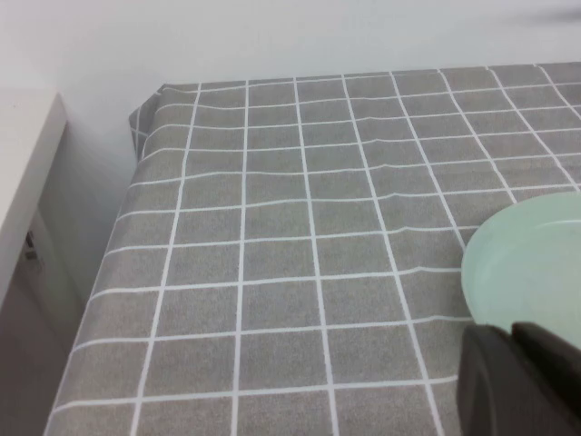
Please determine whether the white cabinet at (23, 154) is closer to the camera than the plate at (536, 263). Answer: no
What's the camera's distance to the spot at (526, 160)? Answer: approx. 42.5 cm
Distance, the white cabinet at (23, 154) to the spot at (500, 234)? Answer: approx. 38.0 cm
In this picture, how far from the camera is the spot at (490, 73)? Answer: approx. 54.0 cm
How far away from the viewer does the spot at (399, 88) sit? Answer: approx. 52.3 cm
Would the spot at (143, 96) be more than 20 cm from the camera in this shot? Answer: yes
